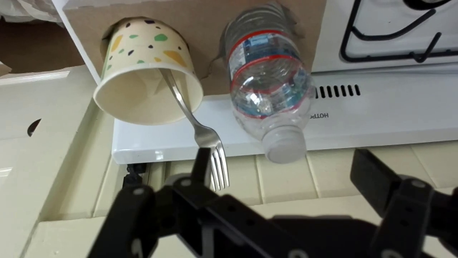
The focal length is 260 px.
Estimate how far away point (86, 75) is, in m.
0.596
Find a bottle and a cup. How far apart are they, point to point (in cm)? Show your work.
Bottle: at (272, 86), depth ≈ 18.0 cm
Cup: at (147, 48), depth ≈ 20.6 cm
Gap in the image plane ≈ 10.0 cm
Depth gap = 20.6 - 18.0 = 2.6 cm
Total distance = sqrt(gap in the image plane^2 + depth gap^2) = sqrt(10.0^2 + 2.6^2) = 10.3 cm
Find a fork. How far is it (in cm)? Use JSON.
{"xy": [207, 139], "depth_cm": 25.8}
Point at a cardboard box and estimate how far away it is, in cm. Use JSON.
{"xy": [198, 17], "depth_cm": 22.6}
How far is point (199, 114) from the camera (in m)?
0.409
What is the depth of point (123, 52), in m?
0.208
